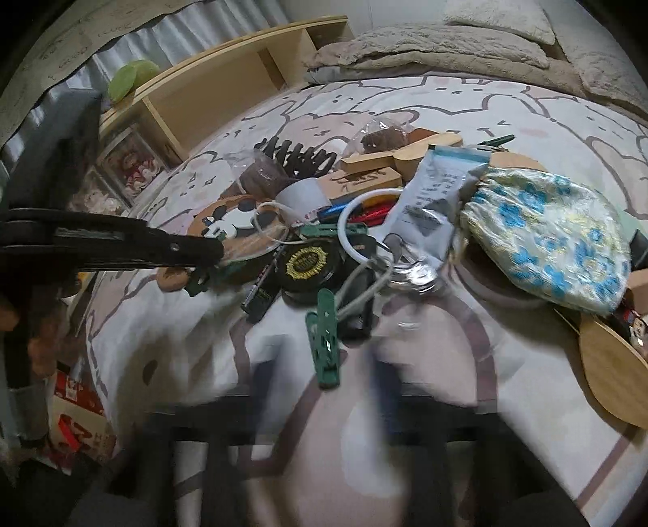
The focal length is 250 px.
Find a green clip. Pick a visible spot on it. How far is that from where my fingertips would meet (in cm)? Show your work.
Where the fingertips would meet: pixel (328, 348), depth ≈ 12.9 cm
Green clip: pixel (322, 322), depth ≈ 13.9 cm
Ahead = object depth - fingertip depth = 13.9 - 12.9 = 1.0 cm
Right of the fingertips ≈ -0.3 cm
Down from the fingertips ≈ -1.2 cm
Total distance = √(ahead² + right² + down²) = √(1.0² + (-0.3)² + (-1.2)²) = 1.6 cm
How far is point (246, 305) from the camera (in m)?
0.179
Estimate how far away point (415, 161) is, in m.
0.202
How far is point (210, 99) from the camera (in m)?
0.724
